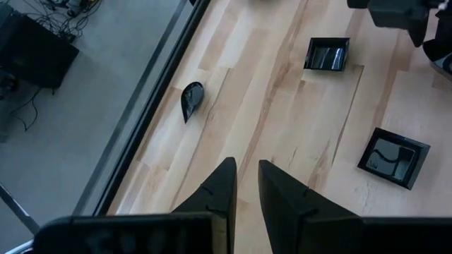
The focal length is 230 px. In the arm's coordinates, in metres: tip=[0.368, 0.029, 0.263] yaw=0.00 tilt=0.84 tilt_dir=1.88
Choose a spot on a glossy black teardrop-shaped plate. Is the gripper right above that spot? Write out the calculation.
Glossy black teardrop-shaped plate: at (192, 97)
Spot straight below the gripper: (294, 213)
Offset right in the picture ≈ -0.169 m
Offset up in the picture ≈ 0.222 m
Picture right, in the arm's axes = (cos(yaw), sin(yaw)) = (cos(0.00), sin(0.00)) = (1.000, 0.000)
Picture up, in the arm's axes = (-sin(yaw), cos(yaw)) = (0.000, 1.000)
Move = offset right × picture right + offset up × picture up = -0.169 × (1.000, 0.000) + 0.222 × (0.000, 1.000) = (-0.169, 0.222) m
New position = tip + move = (0.368, 0.029) + (-0.169, 0.222) = (0.199, 0.251) m
Length of the move = √((-0.169)² + 0.222²) = 0.279 m
Lined up (within 0.02 m)? 0.279 ≥ 0.02, so no
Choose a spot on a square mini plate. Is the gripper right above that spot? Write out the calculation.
Square mini plate: at (394, 155)
Spot straight below the gripper: (294, 213)
Offset right in the picture ≈ 0.137 m
Offset up in the picture ≈ 0.064 m
Picture right, in the arm's axes = (cos(yaw), sin(yaw)) = (cos(0.00), sin(0.00)) = (1.000, 0.000)
Picture up, in the arm's axes = (-sin(yaw), cos(yaw)) = (0.000, 1.000)
Move = offset right × picture right + offset up × picture up = 0.137 × (1.000, 0.000) + 0.064 × (0.000, 1.000) = (0.137, 0.064) m
New position = tip + move = (0.368, 0.029) + (0.137, 0.064) = (0.505, 0.093) m
Length of the move = √(0.137² + 0.064²) = 0.151 m
Lined up (within 0.02 m)? 0.151 ≥ 0.02, so no
